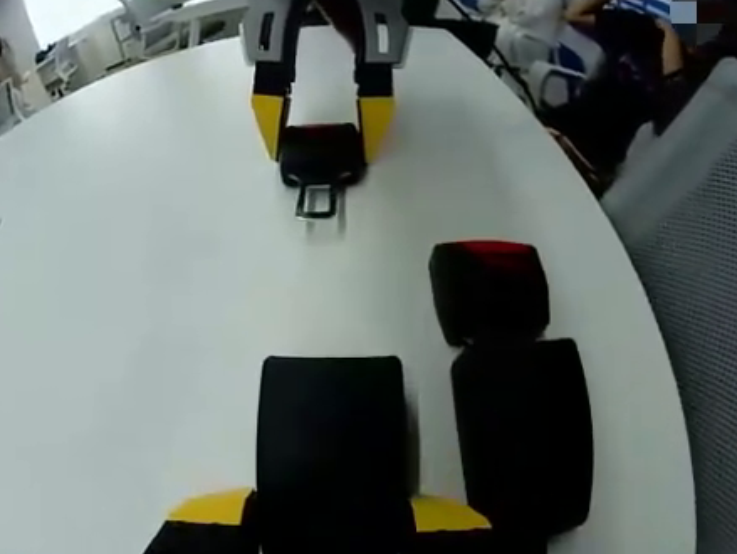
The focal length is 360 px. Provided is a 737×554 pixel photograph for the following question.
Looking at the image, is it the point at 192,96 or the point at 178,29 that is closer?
the point at 192,96

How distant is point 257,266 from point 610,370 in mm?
200

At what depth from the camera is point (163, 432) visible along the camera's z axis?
12.6 cm

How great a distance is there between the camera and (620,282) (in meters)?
0.19

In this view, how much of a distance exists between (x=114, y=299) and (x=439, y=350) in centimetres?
17.7

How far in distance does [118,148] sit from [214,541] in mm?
335

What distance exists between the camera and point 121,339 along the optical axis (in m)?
0.15

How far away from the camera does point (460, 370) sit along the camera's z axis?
0.417ft

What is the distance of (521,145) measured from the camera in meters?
0.27

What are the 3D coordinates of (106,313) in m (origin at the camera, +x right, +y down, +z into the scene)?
(-0.146, 0.017, 0.159)

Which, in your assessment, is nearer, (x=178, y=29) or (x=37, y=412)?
(x=37, y=412)

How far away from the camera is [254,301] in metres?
0.17

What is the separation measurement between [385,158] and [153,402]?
8.11 inches

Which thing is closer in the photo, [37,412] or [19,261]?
[37,412]

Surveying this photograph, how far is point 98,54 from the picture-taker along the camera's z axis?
94.38 inches

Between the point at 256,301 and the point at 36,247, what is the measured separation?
0.21 metres

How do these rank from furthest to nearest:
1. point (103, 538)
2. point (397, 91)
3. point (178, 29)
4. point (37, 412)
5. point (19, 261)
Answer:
point (178, 29) → point (397, 91) → point (19, 261) → point (37, 412) → point (103, 538)

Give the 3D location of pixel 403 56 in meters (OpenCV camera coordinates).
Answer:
(0.027, -0.143, 0.198)

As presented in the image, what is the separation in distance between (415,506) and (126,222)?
9.28 inches

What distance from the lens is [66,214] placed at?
0.21m

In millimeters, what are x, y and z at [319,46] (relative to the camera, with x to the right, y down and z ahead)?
(-54, -320, 411)

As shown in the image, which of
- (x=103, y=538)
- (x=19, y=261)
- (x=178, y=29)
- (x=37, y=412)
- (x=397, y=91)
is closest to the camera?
(x=103, y=538)

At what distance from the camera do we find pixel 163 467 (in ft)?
0.39
